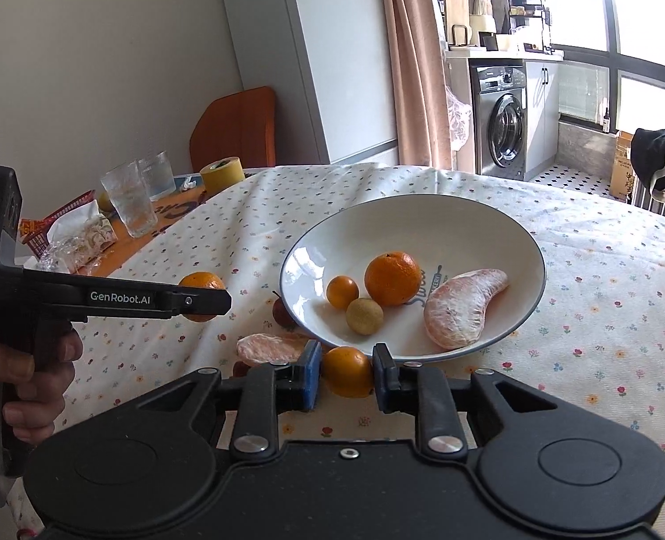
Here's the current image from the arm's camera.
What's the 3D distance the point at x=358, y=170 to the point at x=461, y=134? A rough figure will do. 41 inches
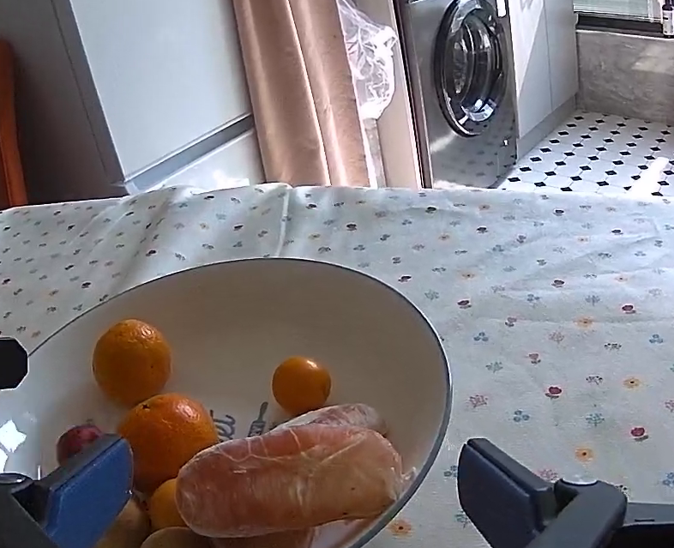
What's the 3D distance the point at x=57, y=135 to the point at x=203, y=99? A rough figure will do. 11 inches
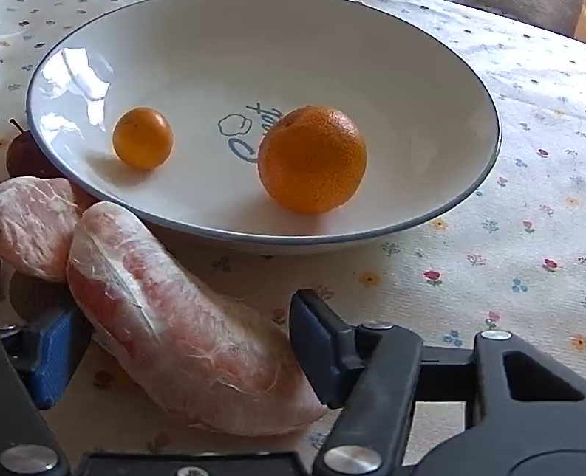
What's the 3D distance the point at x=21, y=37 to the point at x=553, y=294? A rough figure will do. 14 inches
